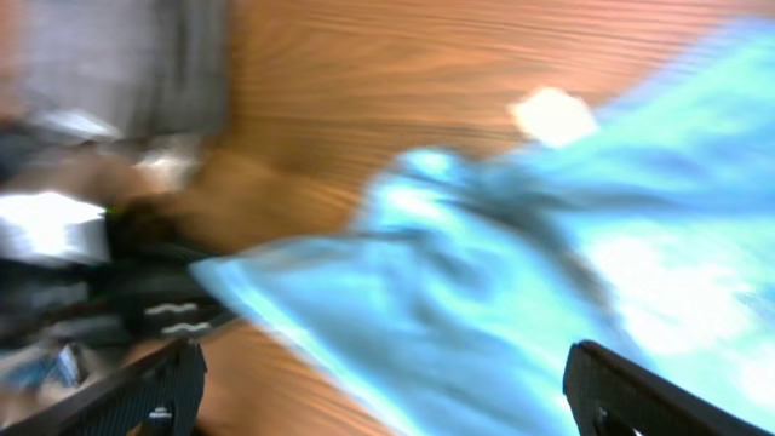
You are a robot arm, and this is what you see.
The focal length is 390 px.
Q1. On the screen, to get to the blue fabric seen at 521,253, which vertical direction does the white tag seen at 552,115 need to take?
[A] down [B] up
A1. [A] down

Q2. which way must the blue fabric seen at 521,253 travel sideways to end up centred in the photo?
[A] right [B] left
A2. [B] left

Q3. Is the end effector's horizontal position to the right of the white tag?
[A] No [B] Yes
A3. [A] No

